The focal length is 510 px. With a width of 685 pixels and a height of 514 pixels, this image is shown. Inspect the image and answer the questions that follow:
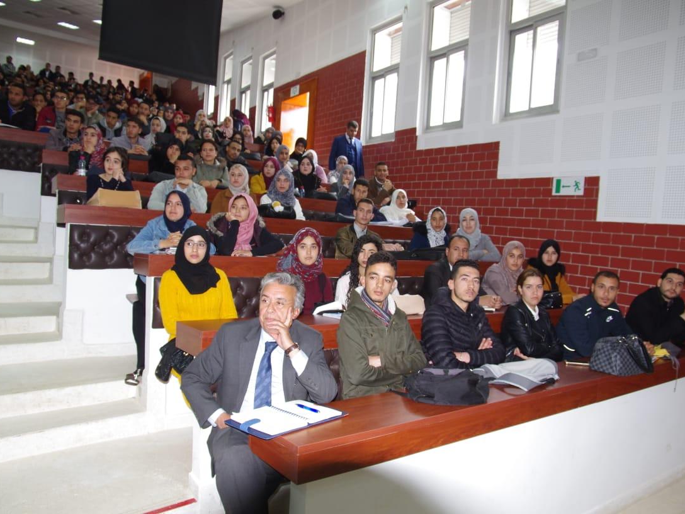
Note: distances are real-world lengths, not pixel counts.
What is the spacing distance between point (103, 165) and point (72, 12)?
1021cm

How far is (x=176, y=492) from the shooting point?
220 centimetres

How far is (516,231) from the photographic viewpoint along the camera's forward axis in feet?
17.5

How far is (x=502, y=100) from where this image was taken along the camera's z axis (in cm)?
556

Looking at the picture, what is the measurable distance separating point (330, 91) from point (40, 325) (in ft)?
21.1

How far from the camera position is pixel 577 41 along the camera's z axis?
4771mm

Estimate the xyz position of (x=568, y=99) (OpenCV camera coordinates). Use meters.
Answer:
(2.16, -1.50, 4.82)

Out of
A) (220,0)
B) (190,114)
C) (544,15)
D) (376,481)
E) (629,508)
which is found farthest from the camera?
(190,114)

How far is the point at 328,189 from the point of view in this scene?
24.9ft

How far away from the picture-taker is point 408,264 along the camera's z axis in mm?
4056

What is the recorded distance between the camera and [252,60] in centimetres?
1148

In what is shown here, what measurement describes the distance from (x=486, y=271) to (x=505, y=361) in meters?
1.59

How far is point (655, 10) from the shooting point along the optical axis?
4152 millimetres

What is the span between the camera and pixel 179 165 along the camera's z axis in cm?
461

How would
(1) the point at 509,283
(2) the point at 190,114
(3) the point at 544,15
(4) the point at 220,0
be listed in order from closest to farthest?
1. (1) the point at 509,283
2. (3) the point at 544,15
3. (4) the point at 220,0
4. (2) the point at 190,114

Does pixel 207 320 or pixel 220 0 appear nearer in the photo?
pixel 207 320

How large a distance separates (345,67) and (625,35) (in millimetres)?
4773

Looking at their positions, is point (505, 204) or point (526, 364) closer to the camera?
point (526, 364)

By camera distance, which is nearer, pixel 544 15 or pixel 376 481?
pixel 376 481

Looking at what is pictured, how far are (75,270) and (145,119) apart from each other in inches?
198

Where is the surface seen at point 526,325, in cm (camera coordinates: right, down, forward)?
(104, 39, 287)

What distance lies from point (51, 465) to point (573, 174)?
4.60m

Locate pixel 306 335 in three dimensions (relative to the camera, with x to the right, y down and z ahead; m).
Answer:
(-0.14, 0.30, 1.95)
